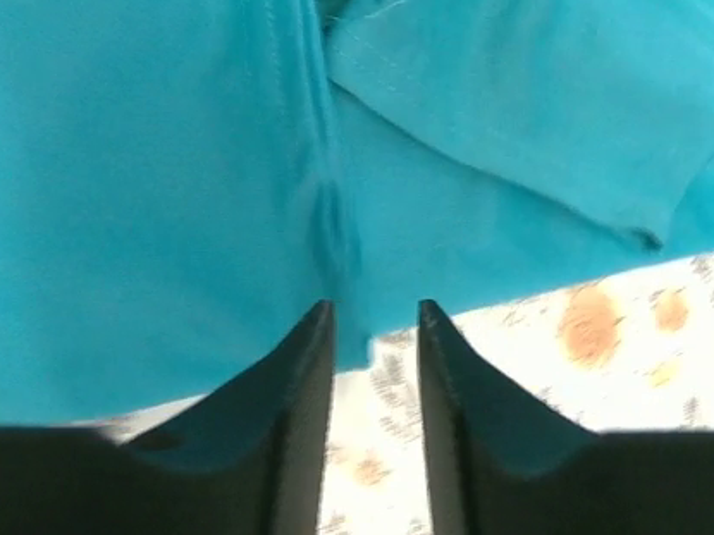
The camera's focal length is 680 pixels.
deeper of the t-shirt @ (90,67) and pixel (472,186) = pixel (472,186)
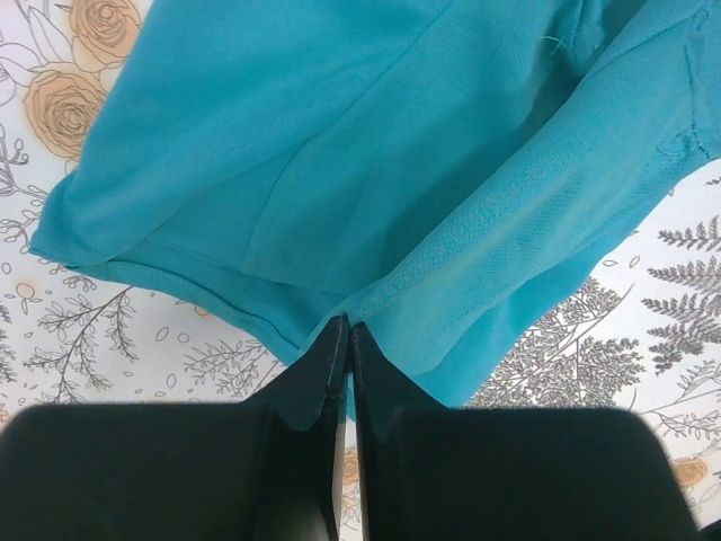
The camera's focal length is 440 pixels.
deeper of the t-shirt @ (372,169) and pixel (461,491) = the t-shirt @ (372,169)
